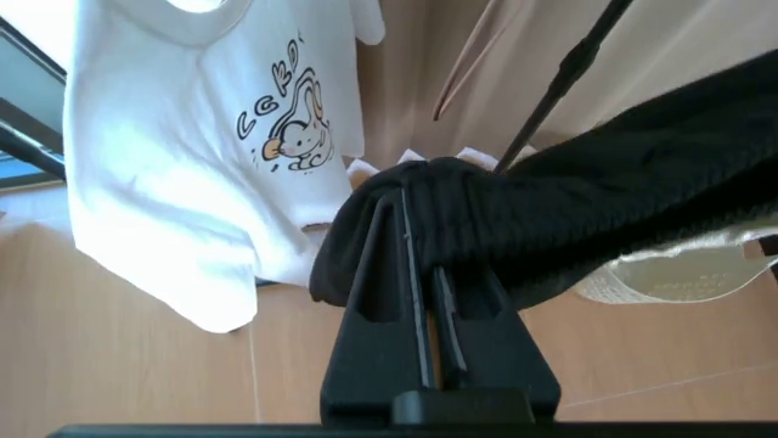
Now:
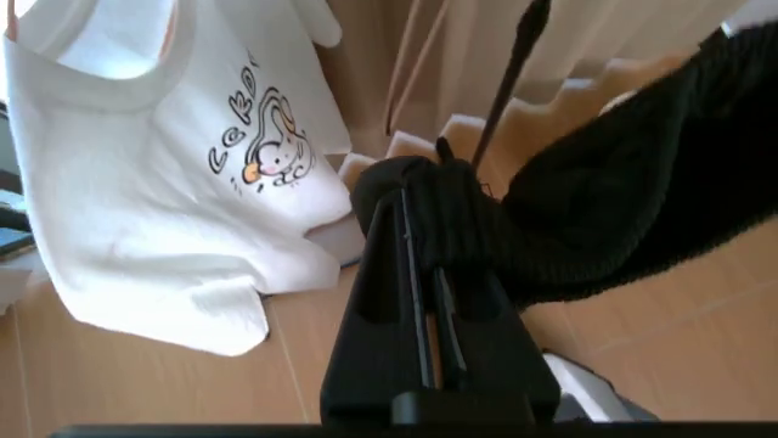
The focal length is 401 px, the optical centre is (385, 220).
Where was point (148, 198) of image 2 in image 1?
[180, 139]
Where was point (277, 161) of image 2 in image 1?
[299, 143]
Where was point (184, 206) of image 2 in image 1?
[210, 158]
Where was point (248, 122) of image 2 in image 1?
[284, 94]
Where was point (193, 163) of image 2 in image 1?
[225, 120]
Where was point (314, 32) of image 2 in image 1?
[359, 23]
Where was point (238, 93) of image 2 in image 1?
[282, 62]
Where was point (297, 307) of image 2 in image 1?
[273, 303]
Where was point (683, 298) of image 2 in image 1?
[657, 365]
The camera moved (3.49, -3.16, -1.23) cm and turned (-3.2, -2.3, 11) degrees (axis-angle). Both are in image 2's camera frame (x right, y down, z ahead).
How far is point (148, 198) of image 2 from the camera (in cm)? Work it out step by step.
Same point in image 1: (180, 139)
Lens distortion: small
Corrected for the turn = (180, 139) rotated by (3.2, 2.3, -11) degrees = (184, 156)
Disparity in y = 156 − 198 = -42 px
Pixels from centre = 156 − 220 = -64 px
Depth = (focal length × move down − pixels from centre × move ahead) / disparity = (401 × (-3.16) − (-64) × (-1.23)) / (-42) = (-1267.16 − 78.72) / (-42) = -1345.88 / (-42) = 32.0 cm
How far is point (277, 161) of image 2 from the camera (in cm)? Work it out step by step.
Same point in image 1: (299, 143)
Lens distortion: small
Corrected for the turn = (299, 143) rotated by (3.2, 2.3, -11) degrees = (300, 137)
Disparity in y = 137 − 161 = -24 px
Pixels from centre = 137 − 220 = -83 px
Depth = (focal length × move down − pixels from centre × move ahead) / disparity = (401 × (-3.16) − (-83) × (-1.23)) / (-24) = (-1267.16 − 102.09) / (-24) = -1369.25 / (-24) = 57.1 cm
